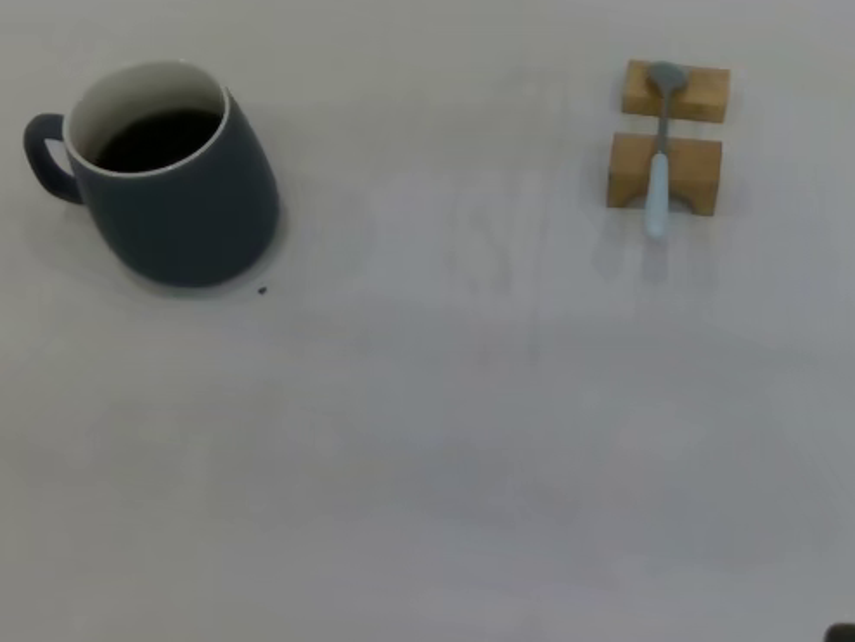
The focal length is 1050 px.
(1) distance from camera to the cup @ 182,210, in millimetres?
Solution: 507
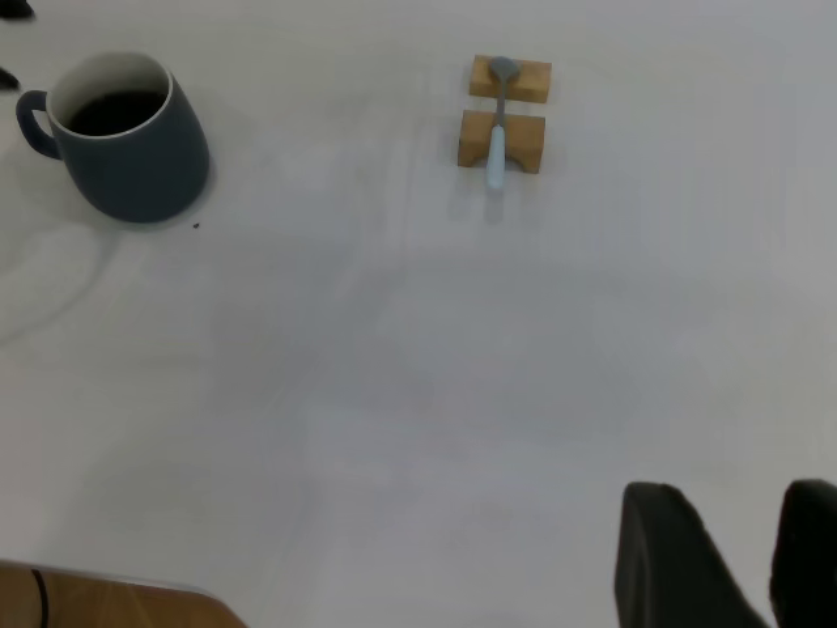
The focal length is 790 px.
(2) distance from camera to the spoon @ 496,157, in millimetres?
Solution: 548
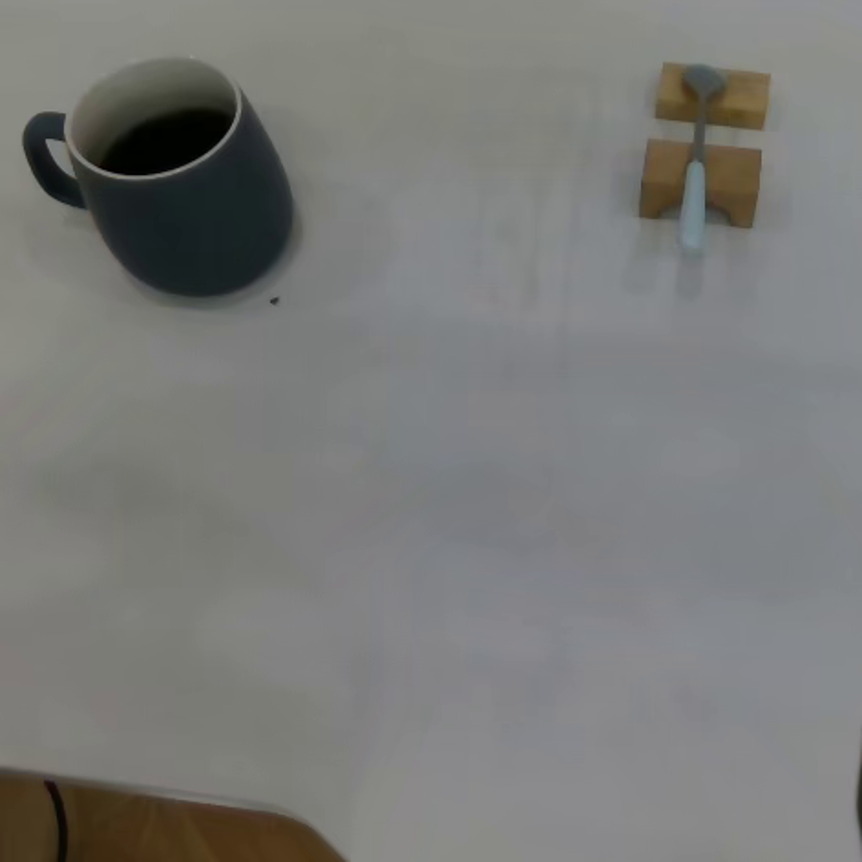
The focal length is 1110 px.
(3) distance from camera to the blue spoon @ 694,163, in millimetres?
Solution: 563
